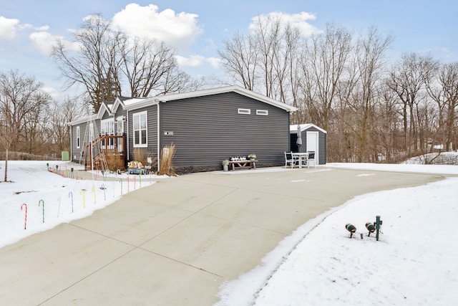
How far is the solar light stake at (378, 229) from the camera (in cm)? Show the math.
Edges: (379, 215), (376, 240)
Real size ≈ 33.2 cm
Apparent size = √((379 − 376)² + (240 − 215)²) = 25 px
Focal length ≈ 280 px
Depth = focal length × real size ÷ apparent size = 280 × 33.2 ÷ 25 = 371.8 cm
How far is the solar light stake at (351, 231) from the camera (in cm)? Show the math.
Edges: (346, 224), (352, 237)
Real size ≈ 19.2 cm
Apparent size = √((352 − 346)² + (237 − 224)²) = 14 px
Depth = focal length × real size ÷ apparent size = 280 × 19.2 ÷ 14 = 384.0 cm
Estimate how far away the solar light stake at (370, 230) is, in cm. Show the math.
Edges: (369, 222), (369, 236)
Real size ≈ 18.8 cm
Apparent size = 236 − 222 = 14 px
Depth = focal length × real size ÷ apparent size = 280 × 18.8 ÷ 14 = 376.0 cm
